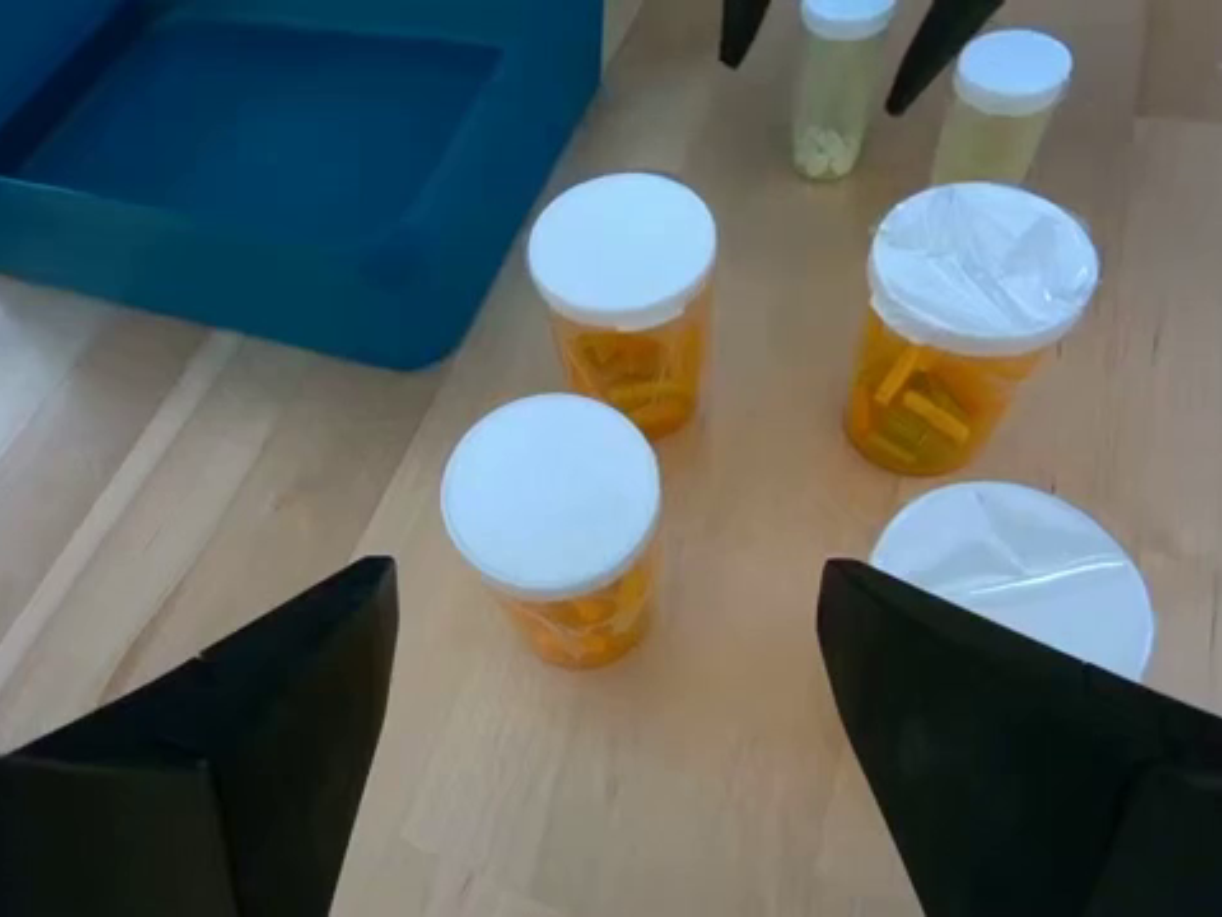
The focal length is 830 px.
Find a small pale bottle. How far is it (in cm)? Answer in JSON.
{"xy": [1011, 80], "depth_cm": 21.4}
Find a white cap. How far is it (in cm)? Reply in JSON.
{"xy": [619, 243], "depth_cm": 19.9}
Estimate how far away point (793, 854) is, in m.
0.187
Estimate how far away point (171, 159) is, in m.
0.354
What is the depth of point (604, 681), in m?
0.214
